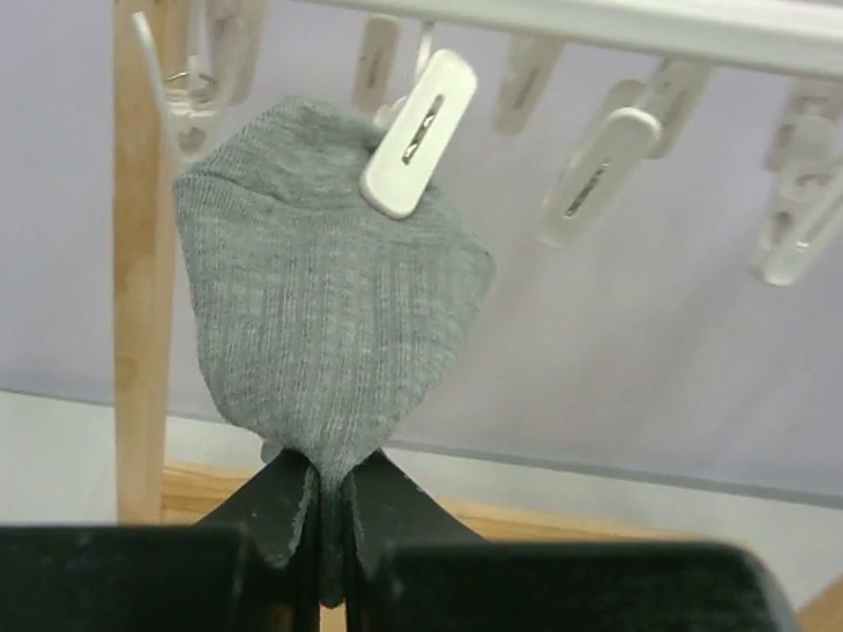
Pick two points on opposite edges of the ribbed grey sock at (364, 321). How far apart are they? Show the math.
Actual size ≈ 6.2 cm
Endpoints: (215, 404), (489, 252)
Size in pixels = √((489 - 215)² + (404 - 252)²) = 313 px
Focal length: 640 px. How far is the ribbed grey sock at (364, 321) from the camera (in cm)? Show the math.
Distance from the camera = focal length · actual size / size in pixels = 640 · 6.2 / 313 = 12.7 cm
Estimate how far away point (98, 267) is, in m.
0.56
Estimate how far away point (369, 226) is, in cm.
12.2
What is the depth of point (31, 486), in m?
0.55
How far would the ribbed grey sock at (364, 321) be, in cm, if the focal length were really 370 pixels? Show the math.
Distance from the camera = focal length · actual size / size in pixels = 370 · 6.2 / 313 = 7.3 cm
